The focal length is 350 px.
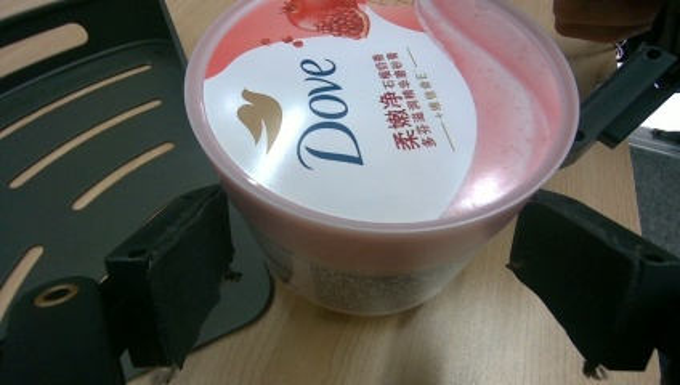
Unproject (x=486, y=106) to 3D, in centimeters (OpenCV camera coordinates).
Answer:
(3.2, -1.9, 7.5)

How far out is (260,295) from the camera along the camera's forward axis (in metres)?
0.142

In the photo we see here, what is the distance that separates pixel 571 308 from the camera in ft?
0.227

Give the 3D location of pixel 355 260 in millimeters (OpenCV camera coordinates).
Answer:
(3, 14, 70)

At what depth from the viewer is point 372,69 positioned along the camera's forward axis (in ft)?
0.263

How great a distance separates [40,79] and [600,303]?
11.92 inches

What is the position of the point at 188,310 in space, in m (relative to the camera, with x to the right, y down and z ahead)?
(-0.032, 0.025, 0.072)

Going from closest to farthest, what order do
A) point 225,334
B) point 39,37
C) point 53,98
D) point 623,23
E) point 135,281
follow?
1. point 135,281
2. point 225,334
3. point 623,23
4. point 53,98
5. point 39,37

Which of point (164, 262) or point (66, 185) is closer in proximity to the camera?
point (164, 262)

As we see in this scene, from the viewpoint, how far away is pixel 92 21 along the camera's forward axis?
222 mm

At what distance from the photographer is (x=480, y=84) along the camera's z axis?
78 mm

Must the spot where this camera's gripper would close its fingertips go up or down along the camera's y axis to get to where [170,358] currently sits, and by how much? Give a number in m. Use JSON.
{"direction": "down", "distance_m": 0.024}

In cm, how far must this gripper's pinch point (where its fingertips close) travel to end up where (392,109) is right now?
4.7

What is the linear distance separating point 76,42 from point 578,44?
0.360 metres

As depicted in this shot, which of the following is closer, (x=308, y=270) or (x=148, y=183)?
(x=308, y=270)

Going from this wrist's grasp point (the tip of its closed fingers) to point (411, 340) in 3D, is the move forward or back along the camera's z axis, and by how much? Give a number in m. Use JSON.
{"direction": "forward", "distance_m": 0.020}

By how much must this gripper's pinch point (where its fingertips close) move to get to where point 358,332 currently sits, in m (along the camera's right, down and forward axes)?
(-0.002, 0.047, 0.022)

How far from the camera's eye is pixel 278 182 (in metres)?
0.064

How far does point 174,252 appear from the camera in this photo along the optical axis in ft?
0.221

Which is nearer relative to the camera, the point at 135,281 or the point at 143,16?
the point at 135,281

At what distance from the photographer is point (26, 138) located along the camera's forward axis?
19.5 cm

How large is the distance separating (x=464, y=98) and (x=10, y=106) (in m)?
0.266

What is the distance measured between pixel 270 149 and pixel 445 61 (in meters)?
0.047

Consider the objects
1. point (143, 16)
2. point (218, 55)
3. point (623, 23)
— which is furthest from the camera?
point (143, 16)

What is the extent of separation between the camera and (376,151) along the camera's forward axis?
6.8 cm

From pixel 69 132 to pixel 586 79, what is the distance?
12.49 inches

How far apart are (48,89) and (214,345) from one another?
0.203 metres
